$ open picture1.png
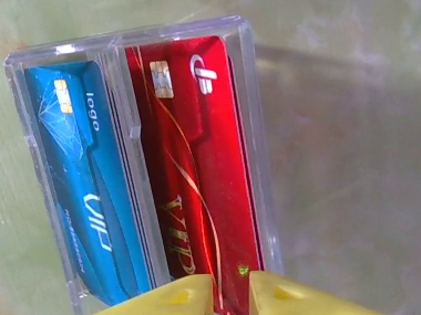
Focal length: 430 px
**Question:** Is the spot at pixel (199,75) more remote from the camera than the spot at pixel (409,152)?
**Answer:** no

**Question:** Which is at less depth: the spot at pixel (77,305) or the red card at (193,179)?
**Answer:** the red card at (193,179)

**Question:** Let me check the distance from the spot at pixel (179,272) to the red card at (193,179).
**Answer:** 0.036 meters

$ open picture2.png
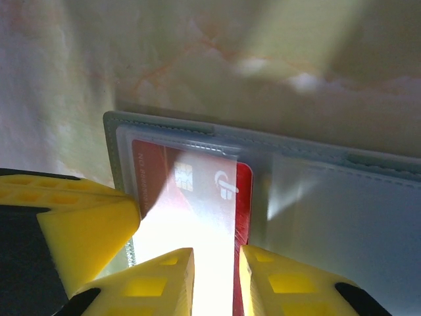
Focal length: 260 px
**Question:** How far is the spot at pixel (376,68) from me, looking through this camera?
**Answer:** 0.061 meters

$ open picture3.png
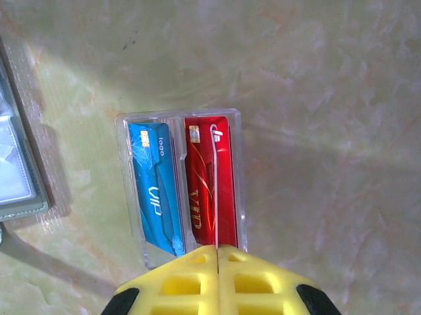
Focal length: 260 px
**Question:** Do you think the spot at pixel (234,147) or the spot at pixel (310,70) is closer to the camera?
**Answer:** the spot at pixel (234,147)

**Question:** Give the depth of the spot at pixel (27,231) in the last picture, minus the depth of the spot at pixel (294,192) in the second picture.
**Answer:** 0.130 meters

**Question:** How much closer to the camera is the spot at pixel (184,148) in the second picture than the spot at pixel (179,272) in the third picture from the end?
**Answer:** 0.053 meters

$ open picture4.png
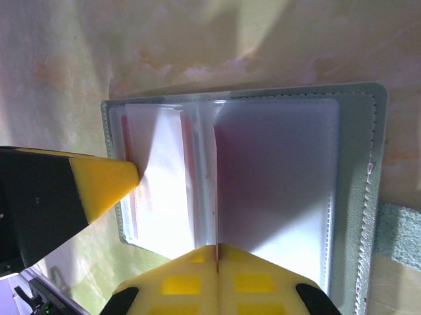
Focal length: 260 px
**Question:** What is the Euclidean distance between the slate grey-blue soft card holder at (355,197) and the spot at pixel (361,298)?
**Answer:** 0.044 meters

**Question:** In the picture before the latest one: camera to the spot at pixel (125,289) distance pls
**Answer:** 0.063 meters

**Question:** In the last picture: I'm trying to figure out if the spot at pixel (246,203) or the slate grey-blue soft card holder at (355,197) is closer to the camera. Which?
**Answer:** the slate grey-blue soft card holder at (355,197)

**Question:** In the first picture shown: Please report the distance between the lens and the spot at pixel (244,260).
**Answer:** 0.126 meters

